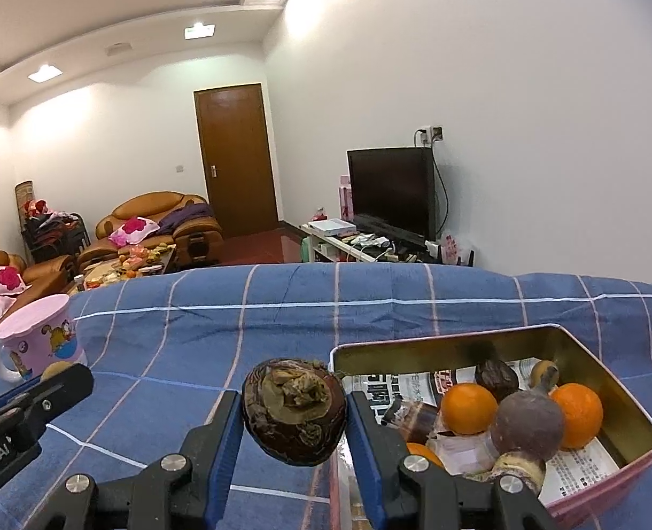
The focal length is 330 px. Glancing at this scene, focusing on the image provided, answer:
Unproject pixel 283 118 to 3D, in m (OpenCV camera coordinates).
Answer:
(-0.457, -1.751, 3.615)

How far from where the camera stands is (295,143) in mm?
3465

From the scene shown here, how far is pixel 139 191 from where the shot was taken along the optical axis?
11.851 feet

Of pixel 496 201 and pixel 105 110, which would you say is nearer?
pixel 496 201

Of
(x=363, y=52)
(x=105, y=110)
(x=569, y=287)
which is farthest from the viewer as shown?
(x=105, y=110)

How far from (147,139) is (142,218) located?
3.877 ft

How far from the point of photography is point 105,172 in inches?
132.46

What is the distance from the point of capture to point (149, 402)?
22.9cm

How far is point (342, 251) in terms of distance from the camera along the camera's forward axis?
195.4 cm

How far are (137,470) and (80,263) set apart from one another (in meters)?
3.347

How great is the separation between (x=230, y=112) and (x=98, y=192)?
6.518 feet

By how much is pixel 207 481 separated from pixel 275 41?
14.166 ft

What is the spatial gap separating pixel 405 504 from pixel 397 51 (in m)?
2.037

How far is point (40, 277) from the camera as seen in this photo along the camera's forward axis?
2.291 m

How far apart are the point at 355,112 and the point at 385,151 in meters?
0.694

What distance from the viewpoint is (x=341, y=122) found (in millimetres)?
2392

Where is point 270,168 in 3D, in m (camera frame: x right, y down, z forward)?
(-0.722, -1.325, 4.272)

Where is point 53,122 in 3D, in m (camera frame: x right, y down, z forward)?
(-3.400, -2.081, 2.883)

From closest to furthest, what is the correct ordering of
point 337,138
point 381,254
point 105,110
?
point 381,254 → point 337,138 → point 105,110

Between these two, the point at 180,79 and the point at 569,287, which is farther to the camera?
the point at 180,79

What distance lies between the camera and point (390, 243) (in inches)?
66.35

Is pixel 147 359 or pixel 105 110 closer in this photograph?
pixel 147 359

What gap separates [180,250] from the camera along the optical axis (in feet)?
9.818
